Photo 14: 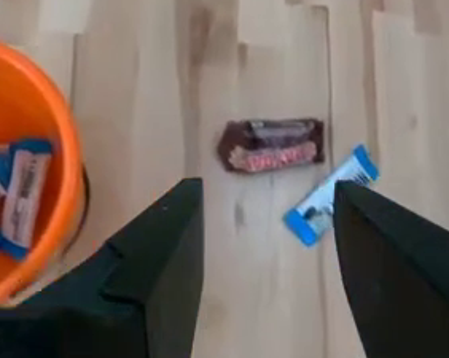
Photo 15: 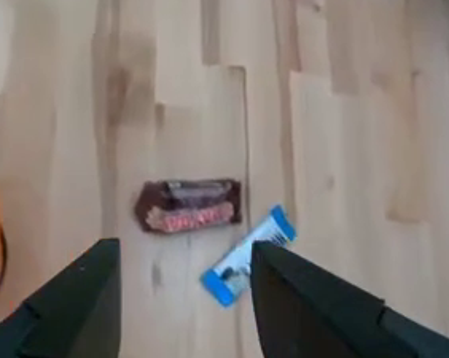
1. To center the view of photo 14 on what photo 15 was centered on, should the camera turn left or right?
right
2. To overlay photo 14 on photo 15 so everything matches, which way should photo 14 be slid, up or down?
down
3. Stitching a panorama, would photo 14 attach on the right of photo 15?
no
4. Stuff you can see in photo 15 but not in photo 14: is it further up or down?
up
